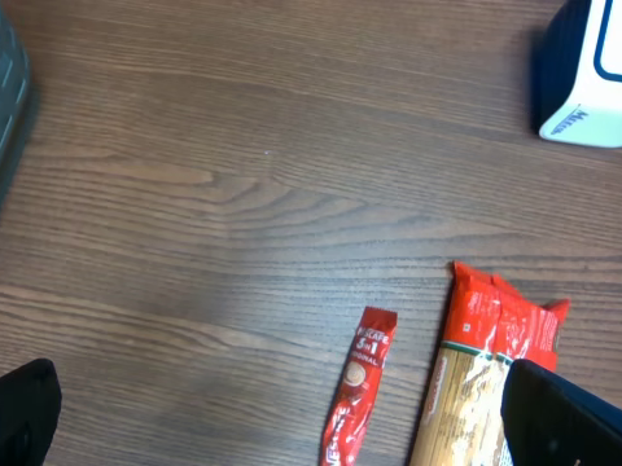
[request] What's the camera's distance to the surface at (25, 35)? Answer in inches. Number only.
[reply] 14
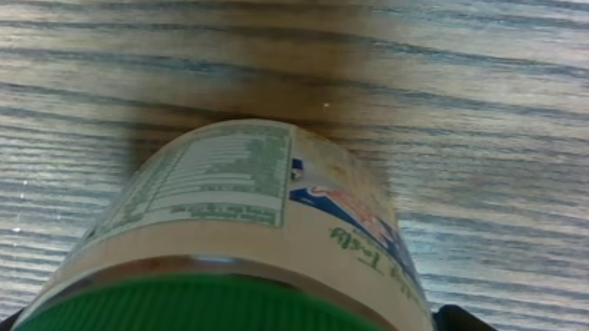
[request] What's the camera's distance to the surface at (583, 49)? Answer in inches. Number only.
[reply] 4
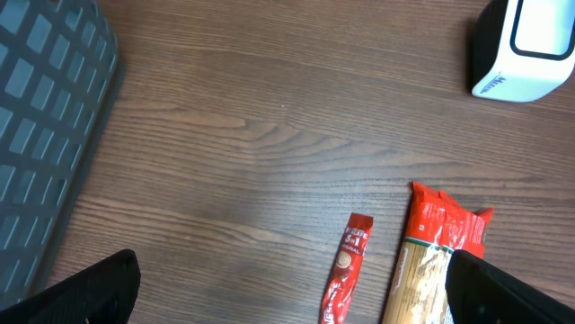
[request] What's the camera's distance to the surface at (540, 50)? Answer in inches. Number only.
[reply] 13
